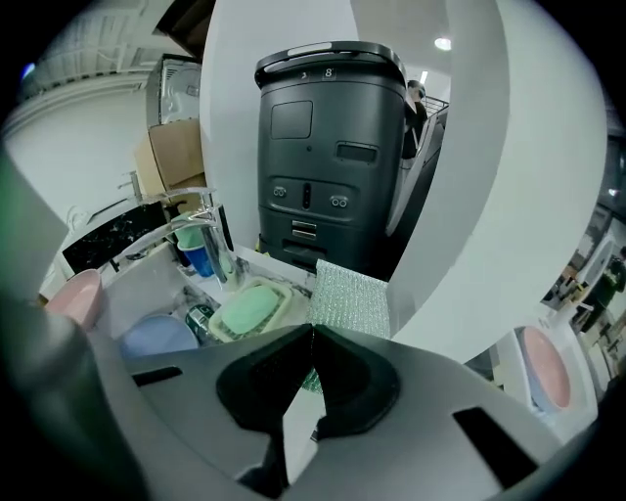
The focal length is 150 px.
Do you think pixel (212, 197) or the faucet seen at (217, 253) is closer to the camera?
pixel (212, 197)

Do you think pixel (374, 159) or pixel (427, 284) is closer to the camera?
pixel (427, 284)

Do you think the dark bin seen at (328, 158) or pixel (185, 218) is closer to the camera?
pixel (185, 218)

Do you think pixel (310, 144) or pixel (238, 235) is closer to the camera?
pixel (310, 144)

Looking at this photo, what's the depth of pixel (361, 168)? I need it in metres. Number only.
0.396

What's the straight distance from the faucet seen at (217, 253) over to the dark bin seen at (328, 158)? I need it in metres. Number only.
0.408

